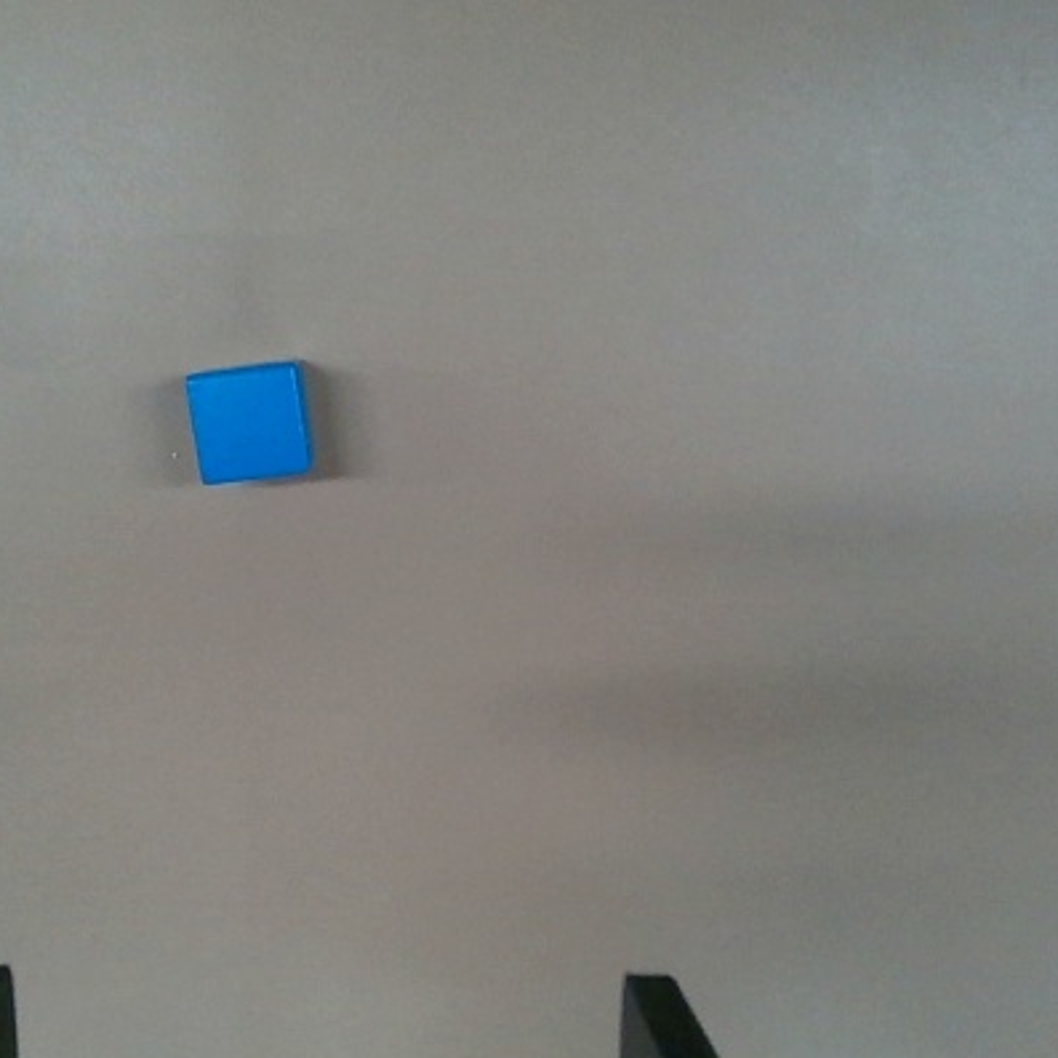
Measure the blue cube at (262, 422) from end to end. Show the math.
Physical span ~ 5.3 cm
Edge pixels: (193, 432), (309, 417)
Apparent span = sqrt((309 - 193)**2 + (432 - 417)**2) = 117 px
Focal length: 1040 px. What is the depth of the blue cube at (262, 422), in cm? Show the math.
Distance from the camera = focal length * physical span / apparent span = 1040 * 5.3 / 117 = 47.1 cm
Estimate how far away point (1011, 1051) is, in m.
0.622
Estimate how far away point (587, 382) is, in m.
0.505
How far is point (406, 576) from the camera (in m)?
0.533
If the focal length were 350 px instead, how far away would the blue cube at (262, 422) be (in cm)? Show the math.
Distance from the camera = focal length * physical span / apparent span = 350 * 5.3 / 117 = 15.9 cm
